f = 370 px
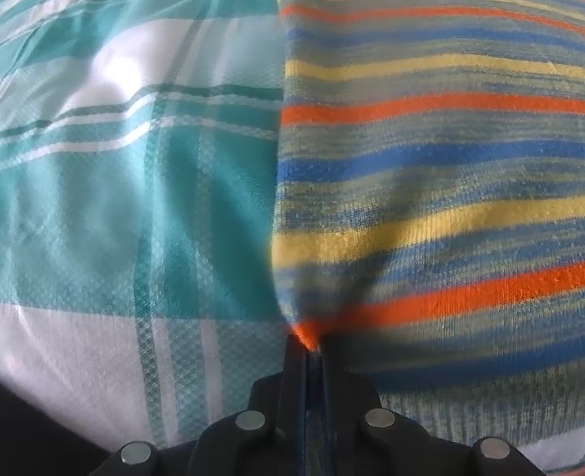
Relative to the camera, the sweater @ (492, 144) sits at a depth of four inches.
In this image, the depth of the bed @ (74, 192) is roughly five inches.
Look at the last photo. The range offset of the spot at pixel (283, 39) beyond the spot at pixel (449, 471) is four inches.
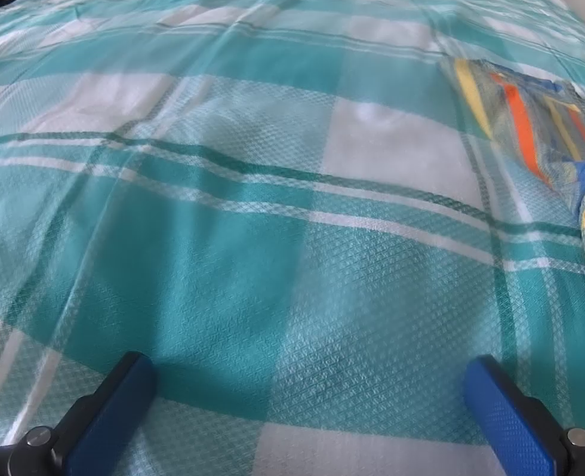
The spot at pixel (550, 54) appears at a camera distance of twelve inches.
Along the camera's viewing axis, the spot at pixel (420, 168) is six inches out.
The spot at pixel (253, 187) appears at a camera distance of five inches.
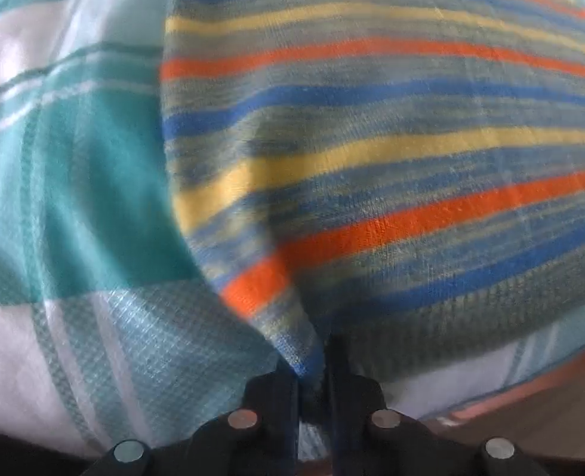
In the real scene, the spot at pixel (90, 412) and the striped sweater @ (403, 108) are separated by six inches, point to point.
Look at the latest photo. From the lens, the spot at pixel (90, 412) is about four inches away.
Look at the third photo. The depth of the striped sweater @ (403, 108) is five inches.
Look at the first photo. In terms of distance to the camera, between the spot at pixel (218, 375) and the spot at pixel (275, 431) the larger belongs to the spot at pixel (218, 375).
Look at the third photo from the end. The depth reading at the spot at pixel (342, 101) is five inches.
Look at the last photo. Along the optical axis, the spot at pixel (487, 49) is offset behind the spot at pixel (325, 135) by one inch.
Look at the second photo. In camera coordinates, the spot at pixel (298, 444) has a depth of three inches.
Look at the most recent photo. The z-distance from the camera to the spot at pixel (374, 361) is four inches.
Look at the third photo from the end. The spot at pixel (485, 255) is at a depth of four inches.
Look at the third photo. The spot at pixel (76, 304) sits four inches from the camera.
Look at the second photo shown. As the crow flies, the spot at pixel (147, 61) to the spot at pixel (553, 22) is thirty-three inches.
